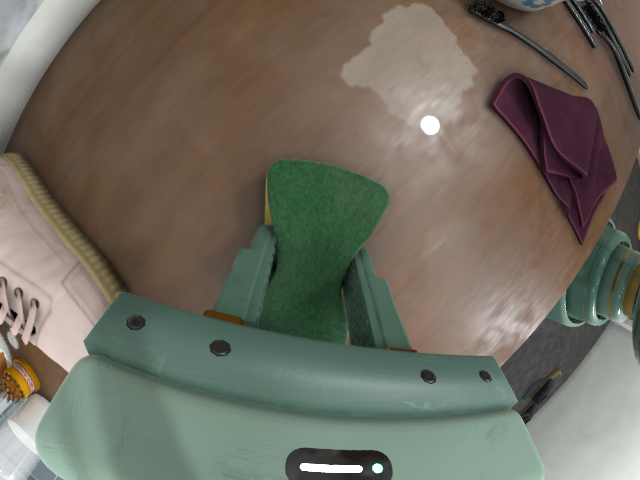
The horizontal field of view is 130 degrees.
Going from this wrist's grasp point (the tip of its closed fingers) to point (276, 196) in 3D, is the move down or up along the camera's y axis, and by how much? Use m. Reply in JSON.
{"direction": "up", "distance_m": 0.027}

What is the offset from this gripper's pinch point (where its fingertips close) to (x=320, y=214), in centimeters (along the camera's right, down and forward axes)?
(0.5, -1.9, -1.7)

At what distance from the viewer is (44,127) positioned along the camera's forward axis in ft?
0.459

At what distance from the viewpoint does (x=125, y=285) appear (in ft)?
0.572

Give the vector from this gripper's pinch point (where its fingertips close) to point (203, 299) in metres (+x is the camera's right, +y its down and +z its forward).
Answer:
(-0.076, 0.035, 0.029)

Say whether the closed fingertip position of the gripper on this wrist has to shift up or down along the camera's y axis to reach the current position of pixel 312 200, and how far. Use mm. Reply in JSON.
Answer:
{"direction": "up", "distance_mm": 25}

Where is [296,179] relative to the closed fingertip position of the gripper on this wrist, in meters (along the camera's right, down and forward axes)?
(-0.006, -0.035, -0.022)

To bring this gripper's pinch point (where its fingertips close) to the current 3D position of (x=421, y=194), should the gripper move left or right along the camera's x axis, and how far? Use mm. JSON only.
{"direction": "right", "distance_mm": 73}

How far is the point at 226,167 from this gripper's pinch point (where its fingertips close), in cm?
7.5

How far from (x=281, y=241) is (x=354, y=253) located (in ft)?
0.117

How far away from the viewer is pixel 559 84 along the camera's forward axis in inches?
6.55

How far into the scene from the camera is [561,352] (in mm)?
1234

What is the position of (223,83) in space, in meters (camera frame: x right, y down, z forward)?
(-0.061, -0.100, 0.153)

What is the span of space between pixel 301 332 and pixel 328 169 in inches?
3.43

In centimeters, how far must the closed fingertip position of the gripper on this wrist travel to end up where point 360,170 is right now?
6.2

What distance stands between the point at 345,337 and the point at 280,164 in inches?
3.81

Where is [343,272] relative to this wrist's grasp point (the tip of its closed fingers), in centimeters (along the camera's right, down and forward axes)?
(1.6, 1.0, -1.6)

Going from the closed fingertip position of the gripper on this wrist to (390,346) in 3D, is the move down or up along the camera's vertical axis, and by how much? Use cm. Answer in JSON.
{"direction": "down", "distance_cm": 2.9}

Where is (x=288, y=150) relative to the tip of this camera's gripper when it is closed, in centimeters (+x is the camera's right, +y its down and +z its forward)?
(-1.4, -6.1, 1.3)

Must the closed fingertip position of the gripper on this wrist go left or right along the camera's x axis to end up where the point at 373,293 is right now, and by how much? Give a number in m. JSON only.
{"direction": "right", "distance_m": 0.027}
